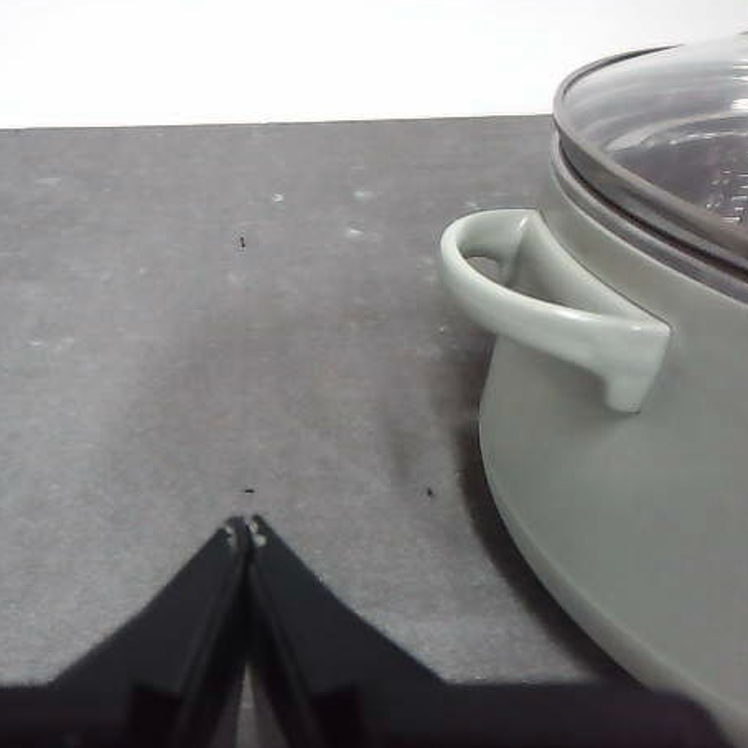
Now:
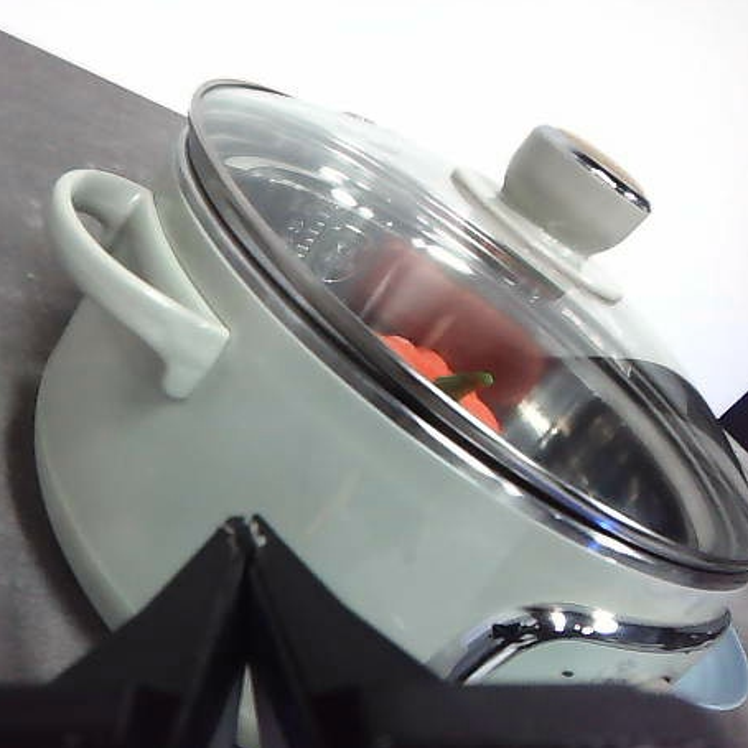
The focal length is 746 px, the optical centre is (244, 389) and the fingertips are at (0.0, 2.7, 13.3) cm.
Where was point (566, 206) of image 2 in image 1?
out of view
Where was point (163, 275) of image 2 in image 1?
[575, 290]
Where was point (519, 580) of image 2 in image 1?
out of view
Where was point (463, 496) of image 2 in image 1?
out of view
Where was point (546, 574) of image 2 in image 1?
out of view
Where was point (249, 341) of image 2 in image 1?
[697, 329]
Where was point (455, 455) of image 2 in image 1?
out of view
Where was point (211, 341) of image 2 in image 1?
[651, 342]
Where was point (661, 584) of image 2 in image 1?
out of view
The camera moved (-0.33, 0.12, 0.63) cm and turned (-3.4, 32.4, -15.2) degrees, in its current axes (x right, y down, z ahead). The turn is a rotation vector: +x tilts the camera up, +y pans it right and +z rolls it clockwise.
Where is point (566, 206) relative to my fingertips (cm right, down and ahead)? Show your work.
In image 1: out of view, so can't triangulate
Depth by eye ≈ 24.5 cm
Right of the camera = (x - centre x) × depth / focal length = (566 - 244) × 24.5 / 746 = 10.6 cm
Down from the camera = (y - centre y) × depth / focal length = (206 - 389) × 24.5 / 746 = -6.0 cm
From the fingertips = (right, down, depth) - fingertips = (10.6, -6.0, 24.5) - (0.0, 2.7, 13.3) = (10.6, -8.7, 11.2) cm
Would the fingertips close on that exact spot? no
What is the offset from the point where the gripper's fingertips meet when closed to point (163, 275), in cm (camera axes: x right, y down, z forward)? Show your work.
In image 1: (575, 290)
Lens distortion: small
Corrected for the turn = (575, 290) rotated by (3.4, -32.4, 15.2) degrees = (157, 284)
Shift in y = 284 - 275 = 9 px, too small to triangulate
Depth by eye ≈ 20.2 cm
Right of the camera = (x - centre x) × depth / focal length = (163 - 244) × 20.2 / 746 = -2.2 cm
Down from the camera = (y - centre y) × depth / focal length = (275 - 389) × 20.2 / 746 = -3.1 cm
From the fingertips = (right, down, depth) - fingertips = (-2.2, -3.1, 20.2) - (0.0, 2.7, 13.3) = (-2.2, -5.8, 6.9) cm
Would the fingertips close on that exact spot? no
